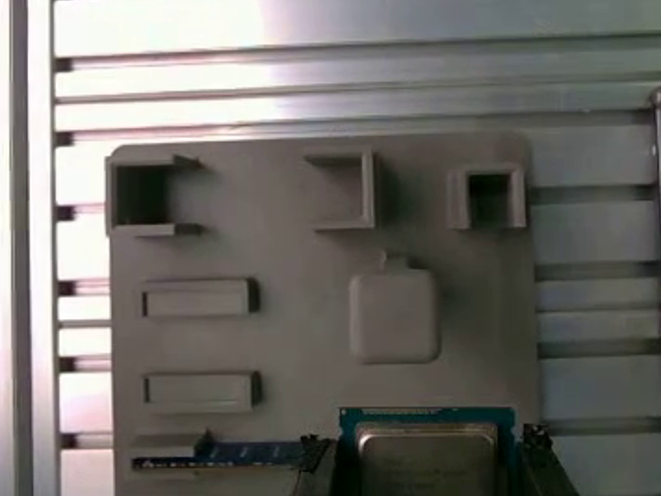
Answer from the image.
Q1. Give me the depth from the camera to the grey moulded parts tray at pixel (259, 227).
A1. 38 cm

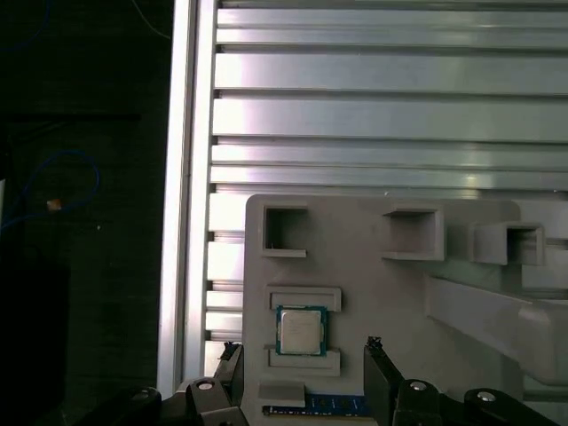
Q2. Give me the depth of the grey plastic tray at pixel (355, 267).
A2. 28 cm

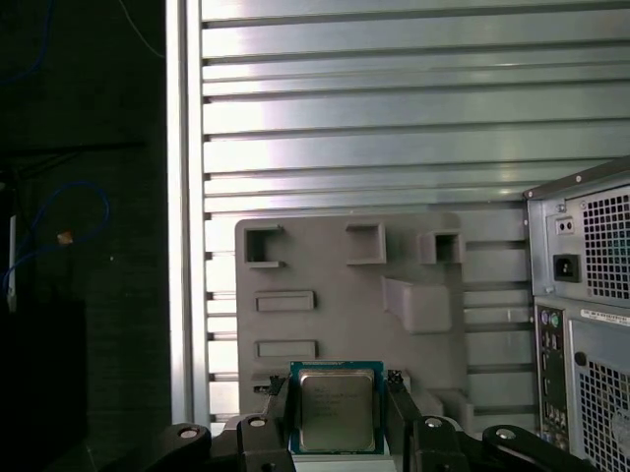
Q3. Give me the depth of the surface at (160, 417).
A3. 121 cm

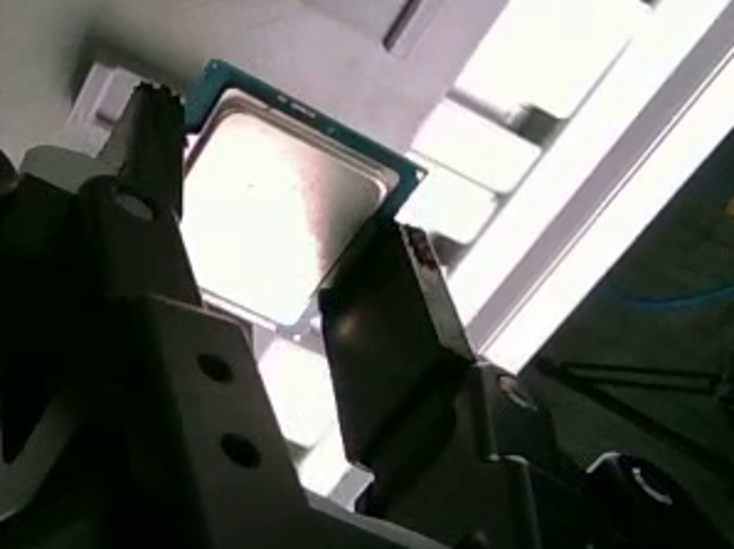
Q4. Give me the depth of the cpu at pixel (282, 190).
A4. 15 cm

